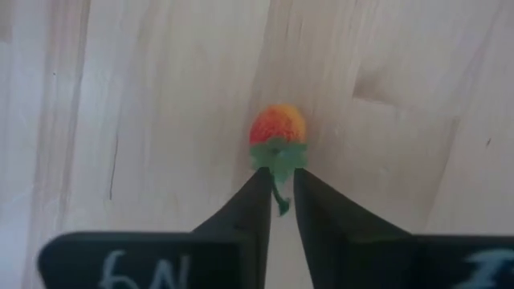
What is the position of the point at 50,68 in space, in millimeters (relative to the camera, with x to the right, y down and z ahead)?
(-108, -39, 136)

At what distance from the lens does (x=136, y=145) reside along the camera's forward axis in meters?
0.133

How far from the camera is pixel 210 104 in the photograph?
0.412 feet

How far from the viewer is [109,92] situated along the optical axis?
0.435 ft

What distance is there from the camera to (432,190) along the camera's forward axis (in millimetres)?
114

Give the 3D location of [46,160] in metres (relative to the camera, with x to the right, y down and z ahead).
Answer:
(-0.115, 0.009, 0.142)

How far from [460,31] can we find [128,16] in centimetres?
15.0

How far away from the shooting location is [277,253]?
0.128 m

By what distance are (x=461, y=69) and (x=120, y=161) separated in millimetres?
164

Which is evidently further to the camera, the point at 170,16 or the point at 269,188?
the point at 170,16

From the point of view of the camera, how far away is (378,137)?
116 millimetres

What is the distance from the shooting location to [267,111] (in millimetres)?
120

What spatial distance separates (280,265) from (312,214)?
6.2cm

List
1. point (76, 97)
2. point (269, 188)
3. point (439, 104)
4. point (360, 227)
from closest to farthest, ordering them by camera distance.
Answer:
point (360, 227)
point (269, 188)
point (439, 104)
point (76, 97)

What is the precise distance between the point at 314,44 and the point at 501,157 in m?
0.093

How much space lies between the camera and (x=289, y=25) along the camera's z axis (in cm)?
11.7

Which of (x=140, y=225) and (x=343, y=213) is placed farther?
(x=140, y=225)

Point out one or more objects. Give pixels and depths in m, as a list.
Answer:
- small red-orange strawberry [278,126]: 0.113 m
